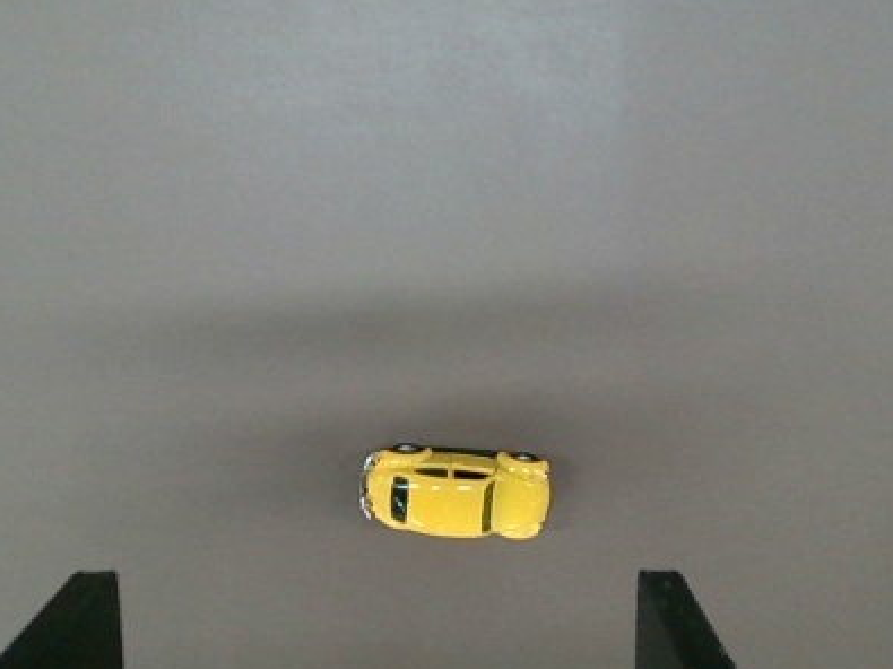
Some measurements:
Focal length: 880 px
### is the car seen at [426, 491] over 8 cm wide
No.

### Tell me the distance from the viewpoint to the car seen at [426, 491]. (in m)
0.48 m.

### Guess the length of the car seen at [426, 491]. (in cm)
11 cm.

